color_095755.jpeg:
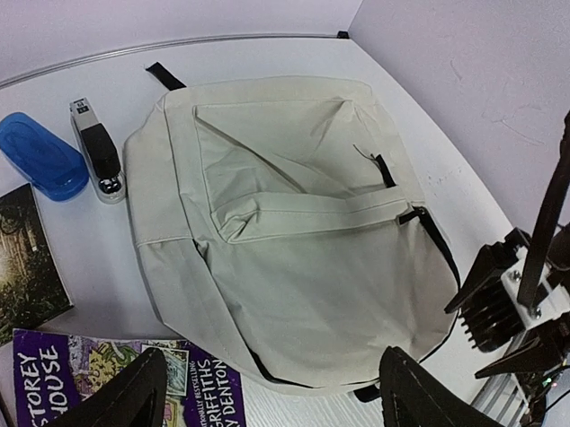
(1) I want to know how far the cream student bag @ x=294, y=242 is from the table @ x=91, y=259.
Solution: Around 20.6 centimetres.
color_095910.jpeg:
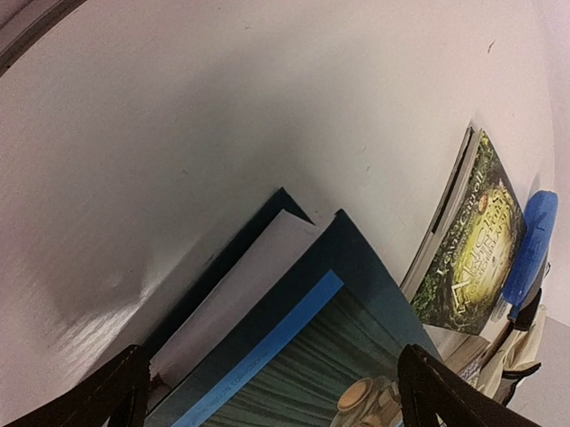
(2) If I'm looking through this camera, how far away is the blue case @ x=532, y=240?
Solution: Around 30.1 centimetres.
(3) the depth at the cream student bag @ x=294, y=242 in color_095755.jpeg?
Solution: Approximately 31.4 centimetres.
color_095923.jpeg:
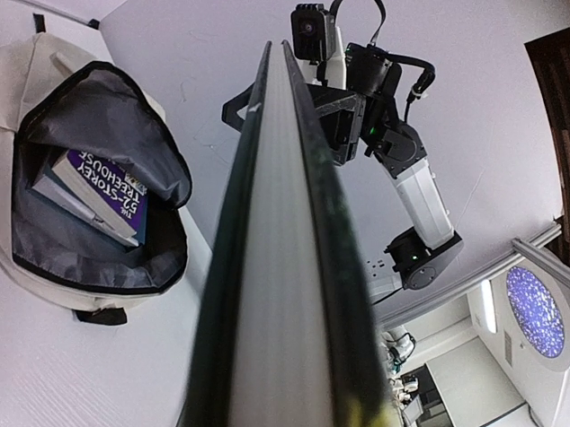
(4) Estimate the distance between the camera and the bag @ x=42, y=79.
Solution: Estimated at 28.3 centimetres.
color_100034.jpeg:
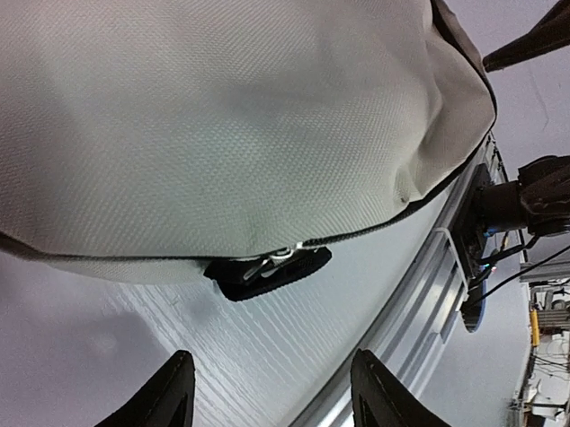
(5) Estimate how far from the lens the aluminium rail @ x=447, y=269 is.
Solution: It's roughly 28.3 centimetres from the lens.
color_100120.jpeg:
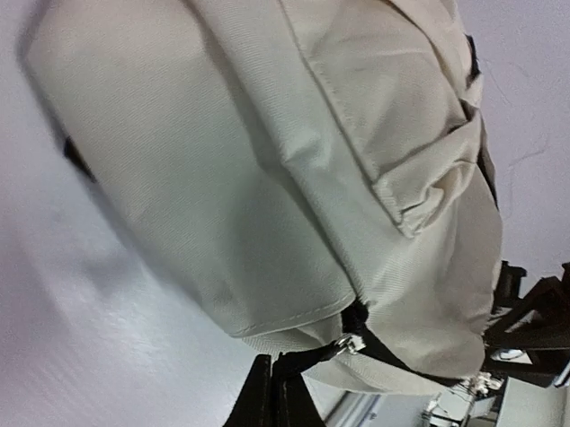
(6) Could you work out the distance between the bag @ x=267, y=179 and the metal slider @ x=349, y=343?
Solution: roughly 6.7 centimetres
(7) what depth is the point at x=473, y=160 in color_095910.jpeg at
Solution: Roughly 19.2 centimetres.
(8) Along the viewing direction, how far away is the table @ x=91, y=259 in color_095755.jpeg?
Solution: Roughly 25.5 centimetres from the viewpoint.
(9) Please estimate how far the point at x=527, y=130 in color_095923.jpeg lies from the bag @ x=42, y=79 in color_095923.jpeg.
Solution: Around 99.4 centimetres, point to point.
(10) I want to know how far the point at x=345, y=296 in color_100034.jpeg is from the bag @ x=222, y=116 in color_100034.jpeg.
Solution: roughly 16.9 centimetres
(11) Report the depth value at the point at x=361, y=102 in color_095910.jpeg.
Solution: The camera is 14.4 centimetres from the point at x=361, y=102 in color_095910.jpeg.
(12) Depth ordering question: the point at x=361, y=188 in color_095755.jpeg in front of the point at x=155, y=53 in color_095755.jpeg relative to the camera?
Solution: Yes.
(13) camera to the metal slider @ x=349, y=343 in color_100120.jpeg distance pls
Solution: 10.4 centimetres.
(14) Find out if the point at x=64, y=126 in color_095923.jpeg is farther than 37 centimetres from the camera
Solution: No.
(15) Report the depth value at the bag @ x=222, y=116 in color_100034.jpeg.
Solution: I'd estimate 6.6 centimetres.
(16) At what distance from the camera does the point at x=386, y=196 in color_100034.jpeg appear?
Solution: I'd say 8.9 centimetres.
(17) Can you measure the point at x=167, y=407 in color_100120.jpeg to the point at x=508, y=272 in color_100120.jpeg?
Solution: About 49.8 centimetres, straight-line.
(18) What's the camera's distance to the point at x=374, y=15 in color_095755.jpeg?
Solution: That's 62.1 centimetres.
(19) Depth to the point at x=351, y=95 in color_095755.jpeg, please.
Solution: It's roughly 42.8 centimetres from the lens.
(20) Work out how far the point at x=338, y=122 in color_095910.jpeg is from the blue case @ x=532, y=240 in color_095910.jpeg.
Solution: It comes to 34.1 centimetres.
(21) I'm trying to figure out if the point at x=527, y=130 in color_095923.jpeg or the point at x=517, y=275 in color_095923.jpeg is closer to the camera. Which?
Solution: The point at x=527, y=130 in color_095923.jpeg, I think.
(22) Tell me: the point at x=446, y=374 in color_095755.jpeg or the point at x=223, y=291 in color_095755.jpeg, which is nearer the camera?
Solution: Should be the point at x=223, y=291 in color_095755.jpeg.
